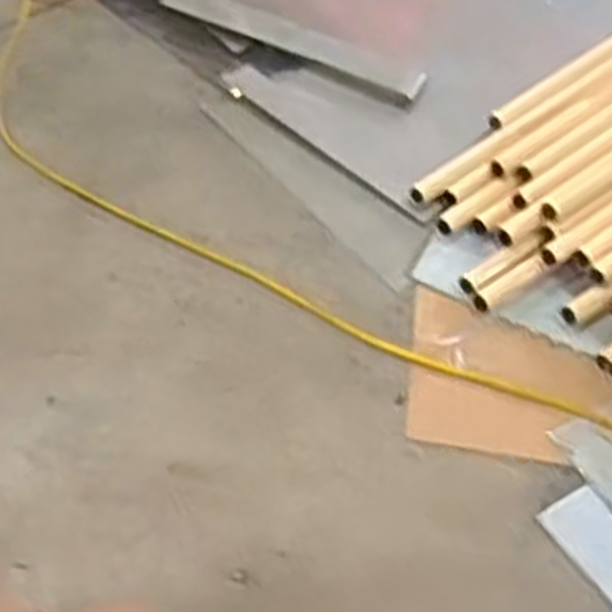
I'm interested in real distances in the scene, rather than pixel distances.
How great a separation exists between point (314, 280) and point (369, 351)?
5.77 inches

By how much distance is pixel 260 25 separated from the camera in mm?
1464

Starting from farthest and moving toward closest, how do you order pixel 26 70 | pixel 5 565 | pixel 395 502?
pixel 26 70 > pixel 395 502 > pixel 5 565

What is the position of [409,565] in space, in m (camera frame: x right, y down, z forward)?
(0.107, 0.269, 1.103)

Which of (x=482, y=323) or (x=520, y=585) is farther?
(x=482, y=323)

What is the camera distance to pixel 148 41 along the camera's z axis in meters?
1.477

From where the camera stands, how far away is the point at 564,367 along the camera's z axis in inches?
48.92

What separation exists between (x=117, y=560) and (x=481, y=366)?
19.22 inches

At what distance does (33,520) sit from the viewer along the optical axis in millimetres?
1042

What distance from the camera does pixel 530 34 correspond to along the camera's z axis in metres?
1.738

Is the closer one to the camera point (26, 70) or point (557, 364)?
point (557, 364)

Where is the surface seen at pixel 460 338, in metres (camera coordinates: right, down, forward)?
(0.179, 0.038, 1.247)

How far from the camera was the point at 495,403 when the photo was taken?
120.4 cm

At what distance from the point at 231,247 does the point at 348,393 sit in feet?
0.898

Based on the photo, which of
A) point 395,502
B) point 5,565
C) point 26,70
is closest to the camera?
point 5,565

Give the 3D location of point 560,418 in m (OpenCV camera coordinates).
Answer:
(0.285, 0.126, 1.204)

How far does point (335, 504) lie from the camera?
1.134m

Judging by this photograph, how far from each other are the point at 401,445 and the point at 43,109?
66.9 cm

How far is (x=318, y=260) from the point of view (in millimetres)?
1331

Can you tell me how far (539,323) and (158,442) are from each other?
18.60 inches

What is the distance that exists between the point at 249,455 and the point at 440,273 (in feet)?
1.125

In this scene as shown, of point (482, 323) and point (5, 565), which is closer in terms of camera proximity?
point (5, 565)

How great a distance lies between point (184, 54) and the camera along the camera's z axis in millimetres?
1469
